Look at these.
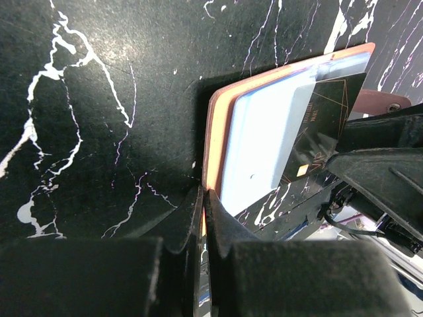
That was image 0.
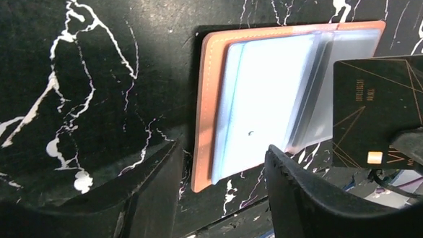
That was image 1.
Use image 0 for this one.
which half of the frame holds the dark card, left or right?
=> Right
